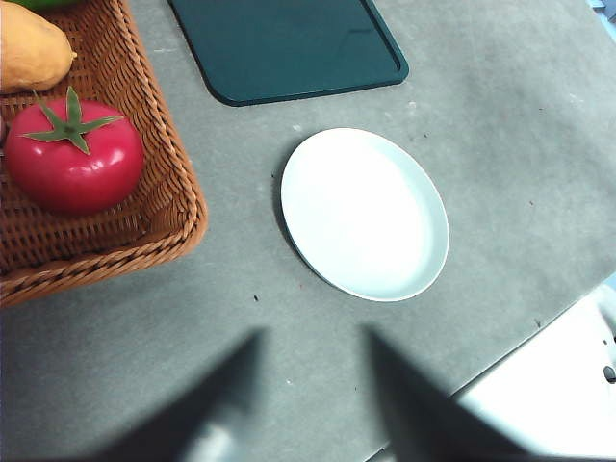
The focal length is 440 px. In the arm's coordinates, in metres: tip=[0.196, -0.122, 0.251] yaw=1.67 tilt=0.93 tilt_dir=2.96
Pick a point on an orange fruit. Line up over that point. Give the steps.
Orange fruit: pixel (29, 50)
Where the gripper would land: (202, 427)
Offset right in the picture ≈ -0.159 m
Offset up in the picture ≈ 0.227 m
Picture right, in the arm's axes = (cos(yaw), sin(yaw)) = (cos(1.67), sin(1.67)) = (-0.099, 0.995)
Picture up, in the arm's axes = (-sin(yaw), cos(yaw)) = (-0.995, -0.099)
Move = offset right * picture right + offset up * picture up = -0.159 * (-0.099, 0.995) + 0.227 * (-0.995, -0.099) = (-0.210, -0.181) m
Goal = tip + move = (0.196, -0.122) + (-0.210, -0.181) = (-0.014, -0.303) m
Length of the move = sqrt((-0.210)^2 + (-0.181)^2) = 0.277 m
Lined up already (within 0.02 m)? 0.277 >= 0.02, so no
